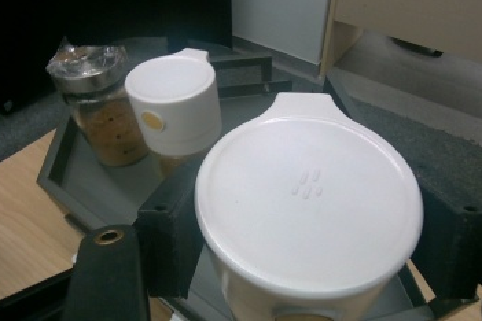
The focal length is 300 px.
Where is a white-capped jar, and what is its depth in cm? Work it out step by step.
Position in the image: (311, 211)
Edge pixels: (195, 206), (422, 206)
Apparent size = 422 - 195 = 227 px
Physical size ≈ 5.8 cm
Depth = focal length × physical size / apparent size = 300 × 5.8 / 227 = 7.7 cm
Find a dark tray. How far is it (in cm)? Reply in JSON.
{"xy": [56, 162], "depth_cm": 29.1}
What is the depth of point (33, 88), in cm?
148.0
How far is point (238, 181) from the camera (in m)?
0.082
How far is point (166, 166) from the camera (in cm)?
21.8
